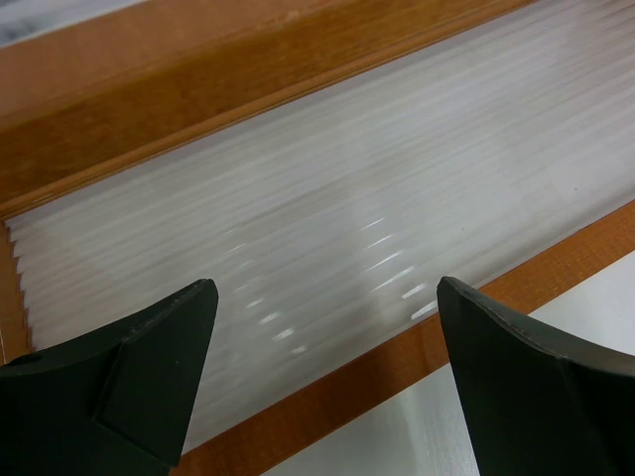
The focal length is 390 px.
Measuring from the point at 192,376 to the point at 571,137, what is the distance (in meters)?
0.241

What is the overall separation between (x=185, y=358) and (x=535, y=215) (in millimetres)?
183

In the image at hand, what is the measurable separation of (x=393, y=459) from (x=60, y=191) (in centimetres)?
21.7

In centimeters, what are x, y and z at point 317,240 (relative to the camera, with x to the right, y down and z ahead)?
(-0.2, 0.1, 20.1)

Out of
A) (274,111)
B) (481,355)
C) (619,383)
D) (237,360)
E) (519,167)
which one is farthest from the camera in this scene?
(274,111)

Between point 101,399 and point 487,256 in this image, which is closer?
point 101,399

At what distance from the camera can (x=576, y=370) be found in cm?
6.5

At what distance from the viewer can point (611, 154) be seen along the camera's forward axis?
0.728 feet

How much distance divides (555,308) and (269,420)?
143 mm

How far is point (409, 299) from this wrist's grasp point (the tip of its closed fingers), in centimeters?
5.5

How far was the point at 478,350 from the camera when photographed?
10.9 cm

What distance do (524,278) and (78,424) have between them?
181 millimetres

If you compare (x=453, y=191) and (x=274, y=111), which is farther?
(x=274, y=111)

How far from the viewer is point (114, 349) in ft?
0.267

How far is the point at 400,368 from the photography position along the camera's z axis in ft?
0.565

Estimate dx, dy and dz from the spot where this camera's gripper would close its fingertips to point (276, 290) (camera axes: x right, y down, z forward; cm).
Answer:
(-2.4, 0.6, 4.1)

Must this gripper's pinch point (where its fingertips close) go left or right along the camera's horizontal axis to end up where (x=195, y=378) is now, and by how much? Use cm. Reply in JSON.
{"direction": "left", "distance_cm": 4.3}

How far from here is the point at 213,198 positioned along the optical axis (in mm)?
215

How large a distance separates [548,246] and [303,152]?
0.462 ft

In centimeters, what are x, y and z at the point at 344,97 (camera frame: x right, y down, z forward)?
(1.4, -9.0, 24.5)

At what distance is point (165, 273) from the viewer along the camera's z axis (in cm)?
19.6

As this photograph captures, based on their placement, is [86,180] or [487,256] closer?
[487,256]

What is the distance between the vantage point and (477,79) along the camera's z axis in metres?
0.251

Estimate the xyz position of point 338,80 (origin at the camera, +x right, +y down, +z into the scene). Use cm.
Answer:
(1.0, -10.1, 24.7)

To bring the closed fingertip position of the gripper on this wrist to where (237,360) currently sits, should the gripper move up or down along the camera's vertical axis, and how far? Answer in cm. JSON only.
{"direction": "down", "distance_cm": 3.6}

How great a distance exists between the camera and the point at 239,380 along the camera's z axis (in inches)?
6.70

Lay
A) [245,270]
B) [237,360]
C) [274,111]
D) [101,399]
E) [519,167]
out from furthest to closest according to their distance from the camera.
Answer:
1. [274,111]
2. [519,167]
3. [245,270]
4. [237,360]
5. [101,399]
